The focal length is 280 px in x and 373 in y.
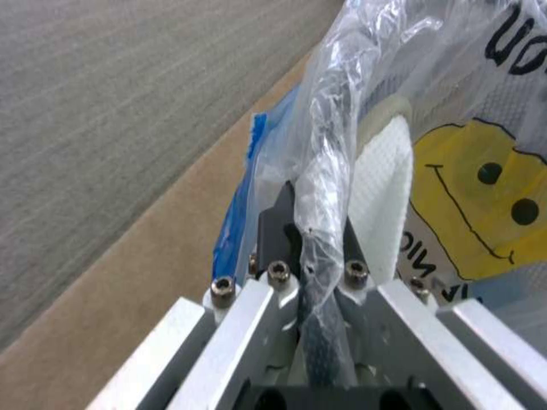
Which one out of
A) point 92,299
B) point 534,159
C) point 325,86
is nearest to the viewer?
point 325,86

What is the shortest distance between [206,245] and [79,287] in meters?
0.208

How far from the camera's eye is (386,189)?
0.150 metres

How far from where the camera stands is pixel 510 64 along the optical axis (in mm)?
154

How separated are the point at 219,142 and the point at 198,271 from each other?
0.946ft

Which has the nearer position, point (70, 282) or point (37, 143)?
point (70, 282)

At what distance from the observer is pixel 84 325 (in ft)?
1.358

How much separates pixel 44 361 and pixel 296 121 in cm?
44.9

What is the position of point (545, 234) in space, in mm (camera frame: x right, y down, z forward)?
(176, 12, 177)

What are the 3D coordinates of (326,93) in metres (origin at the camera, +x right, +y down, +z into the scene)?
(0.023, -0.037, 0.118)

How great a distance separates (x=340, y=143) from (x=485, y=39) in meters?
0.108

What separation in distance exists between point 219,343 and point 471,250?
0.220m

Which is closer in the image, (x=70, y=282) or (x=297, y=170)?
(x=297, y=170)

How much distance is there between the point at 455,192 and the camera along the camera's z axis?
20.6 centimetres

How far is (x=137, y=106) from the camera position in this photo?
707 mm

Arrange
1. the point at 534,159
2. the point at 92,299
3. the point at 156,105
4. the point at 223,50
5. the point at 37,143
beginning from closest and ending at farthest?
the point at 534,159 → the point at 92,299 → the point at 37,143 → the point at 156,105 → the point at 223,50

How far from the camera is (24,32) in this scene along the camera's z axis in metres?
0.776

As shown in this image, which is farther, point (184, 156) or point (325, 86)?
point (184, 156)

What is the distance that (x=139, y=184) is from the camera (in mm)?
578

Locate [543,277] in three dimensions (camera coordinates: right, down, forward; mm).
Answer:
(177, 34, 179)

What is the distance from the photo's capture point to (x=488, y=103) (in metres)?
0.169

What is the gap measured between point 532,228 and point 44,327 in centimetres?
56.4

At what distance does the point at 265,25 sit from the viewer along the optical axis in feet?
3.706
